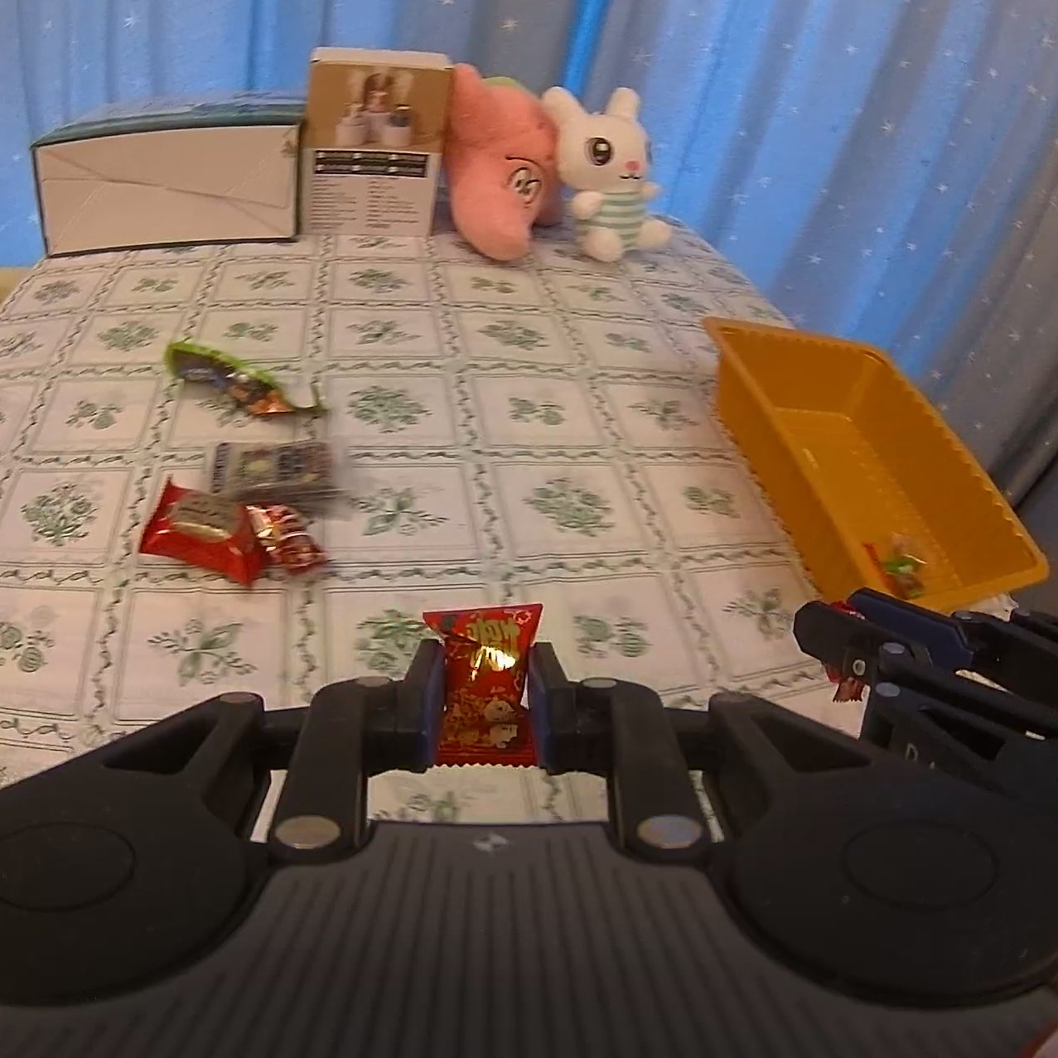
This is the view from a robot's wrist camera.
Query: A person facing toward the camera: which side of the dark flat packet located at column 278, row 475 is the pink plush toy on for them, right or left? Return JSON.
Result: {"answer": "left"}
Query: Which of the green-ended packet located at column 241, row 379 or the pink plush toy would a wiper moving downward from the image's top border reach sooner? Return JSON.
Result: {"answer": "the pink plush toy"}
Query: Suppose the green-ended packet located at column 241, row 379 gets bumped leftward in the photo. Does that move it toward the centre? Return JSON.
Result: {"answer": "no"}
Query: To list the pink plush toy after the small red foil packet located at column 287, row 537 when naming things across the image from one edge to the other, which edge, left or right, do you begin at? Return JSON.
Result: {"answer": "left"}
Query: If the wrist turned the camera away from the white box located at column 171, row 189, would it be turning left or right? Return JSON.
Result: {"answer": "right"}
Query: If the pink plush toy were moved to exactly where the small red foil packet located at column 287, row 537 is, would it look smaller in the photo? Return JSON.
Result: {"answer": "no"}
